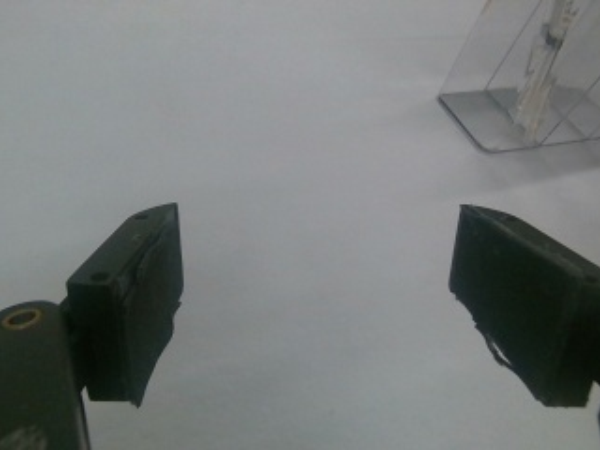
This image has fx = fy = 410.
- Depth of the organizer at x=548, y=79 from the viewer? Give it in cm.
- 22.1 cm
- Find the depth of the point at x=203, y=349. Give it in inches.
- 5.9 in
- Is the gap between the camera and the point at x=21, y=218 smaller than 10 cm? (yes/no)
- no
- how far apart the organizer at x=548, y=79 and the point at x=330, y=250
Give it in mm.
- 150 mm
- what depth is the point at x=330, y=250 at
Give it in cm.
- 18.8 cm
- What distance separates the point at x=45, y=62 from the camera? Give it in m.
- 0.229 m
